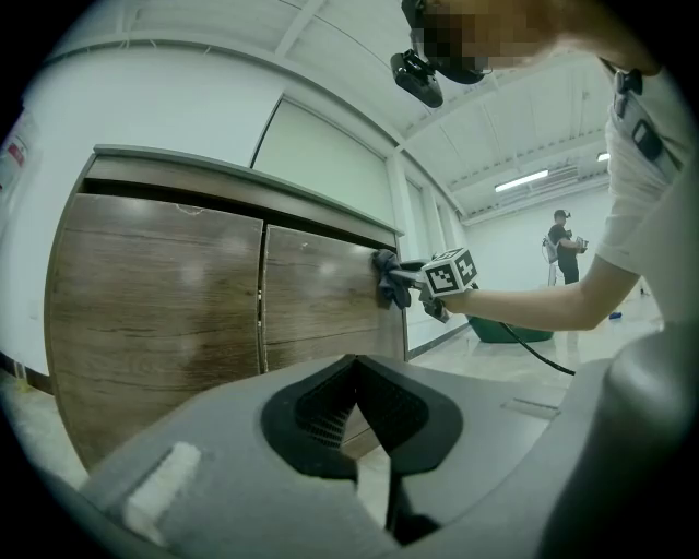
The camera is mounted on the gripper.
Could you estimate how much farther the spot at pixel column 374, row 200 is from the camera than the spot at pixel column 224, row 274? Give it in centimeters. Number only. 143.7
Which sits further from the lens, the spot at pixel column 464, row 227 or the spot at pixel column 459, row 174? spot at pixel column 464, row 227
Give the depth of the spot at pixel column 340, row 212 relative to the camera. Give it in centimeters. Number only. 36.4
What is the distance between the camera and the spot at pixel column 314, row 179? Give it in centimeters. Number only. 117.6
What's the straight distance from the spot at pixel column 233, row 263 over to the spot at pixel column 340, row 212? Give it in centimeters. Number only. 24.7
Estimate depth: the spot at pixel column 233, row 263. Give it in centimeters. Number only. 21.6
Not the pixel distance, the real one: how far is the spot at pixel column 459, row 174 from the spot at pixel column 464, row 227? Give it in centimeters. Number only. 165.3
